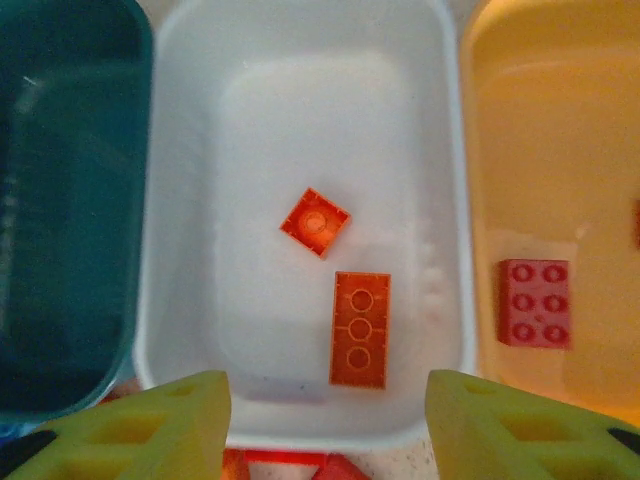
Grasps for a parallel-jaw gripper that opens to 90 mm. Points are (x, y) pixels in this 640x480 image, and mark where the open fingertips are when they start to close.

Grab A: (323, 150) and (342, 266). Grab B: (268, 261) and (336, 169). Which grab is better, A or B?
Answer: B

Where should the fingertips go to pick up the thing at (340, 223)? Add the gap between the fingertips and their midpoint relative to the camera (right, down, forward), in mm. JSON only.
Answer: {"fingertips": [[284, 202], [353, 250]], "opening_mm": 54, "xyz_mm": [-2, -11, 246]}

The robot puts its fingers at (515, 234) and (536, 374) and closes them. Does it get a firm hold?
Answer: Yes

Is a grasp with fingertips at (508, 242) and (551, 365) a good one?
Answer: Yes

